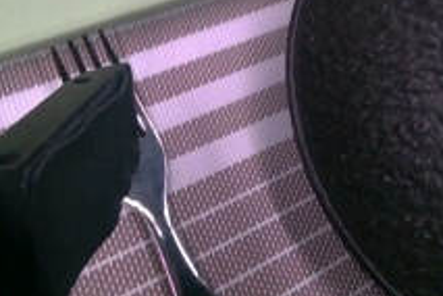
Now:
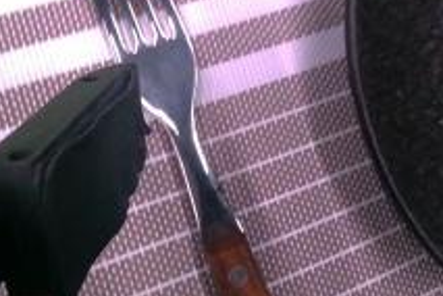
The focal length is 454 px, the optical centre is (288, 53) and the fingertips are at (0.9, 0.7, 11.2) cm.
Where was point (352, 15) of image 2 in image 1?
[293, 95]
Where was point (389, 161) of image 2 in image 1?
[343, 217]
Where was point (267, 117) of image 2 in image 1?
[233, 196]
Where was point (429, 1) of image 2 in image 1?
[358, 77]
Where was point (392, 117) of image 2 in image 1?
[340, 178]
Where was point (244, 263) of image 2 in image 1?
out of view
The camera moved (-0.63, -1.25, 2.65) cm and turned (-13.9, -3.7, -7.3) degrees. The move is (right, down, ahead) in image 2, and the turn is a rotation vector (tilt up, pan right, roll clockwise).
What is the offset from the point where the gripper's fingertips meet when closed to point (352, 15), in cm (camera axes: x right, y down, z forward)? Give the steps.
Same point in image 1: (293, 95)
Lens distortion: small
With the camera's turn undone = (293, 95) rotated by (13.9, 3.7, 7.3) degrees = (324, -13)
Disparity in x = 324 - 352 = -28 px
Pixels from centre = 324 - 288 = 36 px
Depth = (focal length * move right - pixels from centre * move ahead) / disparity = (454 * (-0.63) - 36 * 2.65) / (-28) = (-286.02 - 95.4) / (-28) = -381.42 / (-28) = 13.6 cm
Right of the camera = (x - centre x) * depth / focal length = (352 - 288) * 13.6 / 454 = 1.9 cm
Down from the camera = (y - centre y) * depth / focal length = (15 - 53) * 13.6 / 454 = -1.1 cm
From the fingertips = (right, down, depth) - fingertips = (1.9, -1.1, 13.6) - (0.9, 0.7, 11.2) = (1.0, -1.8, 2.4) cm
If I closed now, would that point be between the fingertips? no
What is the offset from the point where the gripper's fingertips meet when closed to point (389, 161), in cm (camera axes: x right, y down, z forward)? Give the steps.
Same point in image 1: (343, 217)
Lens distortion: small
With the camera's turn undone = (343, 217) rotated by (13.9, 3.7, 7.3) degrees = (356, 109)
Disparity in y = 109 - 161 = -52 px
Pixels from centre = 109 - 53 = 56 px
Depth = (focal length * move down - pixels from centre * move ahead) / disparity = (454 * (-1.25) - 56 * 2.65) / (-52) = (-567.5 - 148.4) / (-52) = -715.9 / (-52) = 13.8 cm
Right of the camera = (x - centre x) * depth / focal length = (389 - 288) * 13.8 / 454 = 3.1 cm
Down from the camera = (y - centre y) * depth / focal length = (161 - 53) * 13.8 / 454 = 3.3 cm
From the fingertips = (right, down, depth) - fingertips = (3.1, 3.3, 13.8) - (0.9, 0.7, 11.2) = (2.2, 2.6, 2.6) cm
If I closed now, would that point be between the fingertips? no
